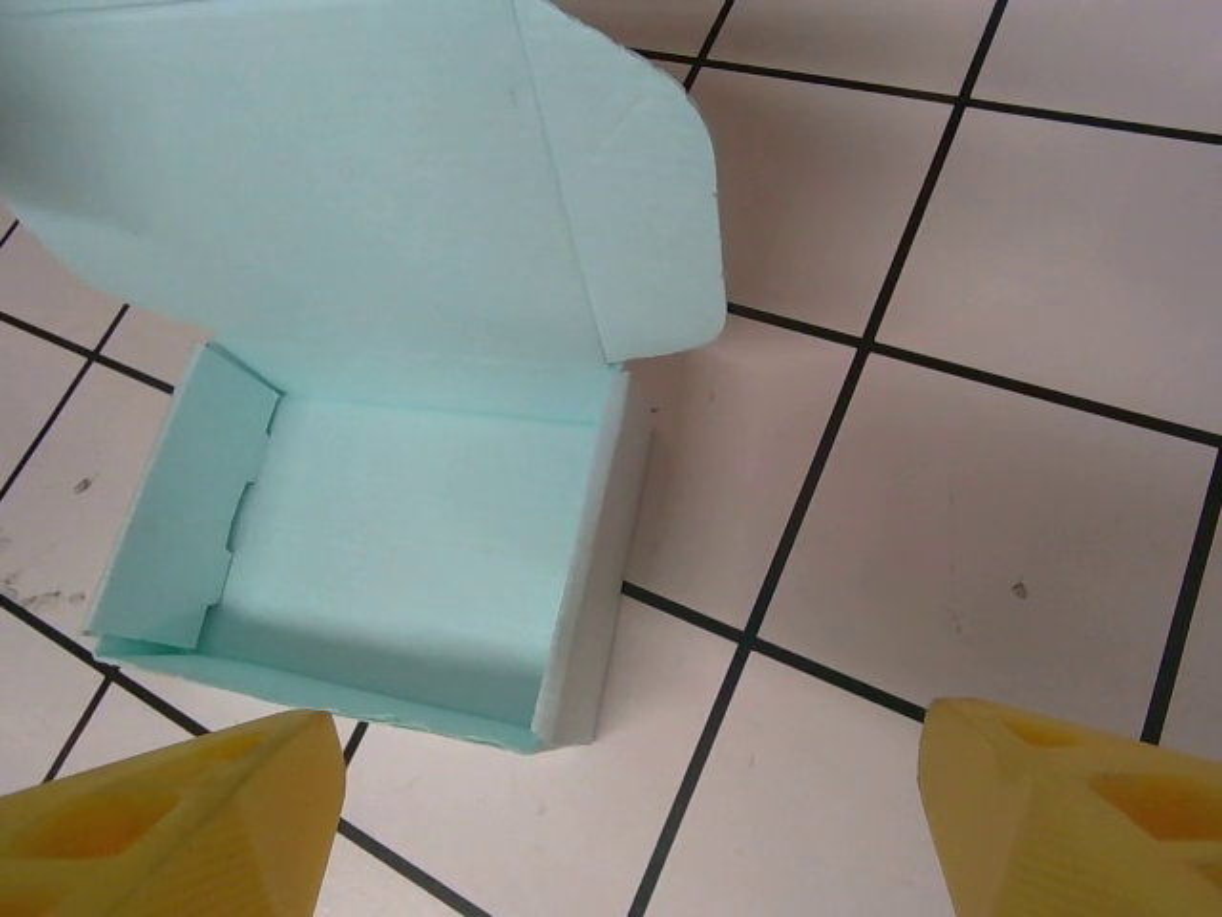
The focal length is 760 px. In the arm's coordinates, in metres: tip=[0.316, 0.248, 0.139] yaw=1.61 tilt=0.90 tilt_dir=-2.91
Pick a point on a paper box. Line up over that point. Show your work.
Paper box: at (430, 211)
Where the gripper would land: (733, 772)
Error right in the picture ≈ -0.045 m
Error up in the picture ≈ 0.111 m
Picture right, in the arm's axes = (cos(yaw), sin(yaw)) = (cos(1.61), sin(1.61)) = (-0.039, 0.999)
Picture up, in the arm's axes = (-sin(yaw), cos(yaw)) = (-0.999, -0.039)
Move = error right * picture right + error up * picture up = -0.045 * (-0.039, 0.999) + 0.111 * (-0.999, -0.039) = (-0.109, -0.049) m
Target = tip + move = (0.316, 0.248) + (-0.109, -0.049) = (0.207, 0.199) m
Length of the move = sqrt((-0.109)^2 + (-0.049)^2) = 0.120 m
Lined up already (within 0.02 m)? 0.120 >= 0.02, so no
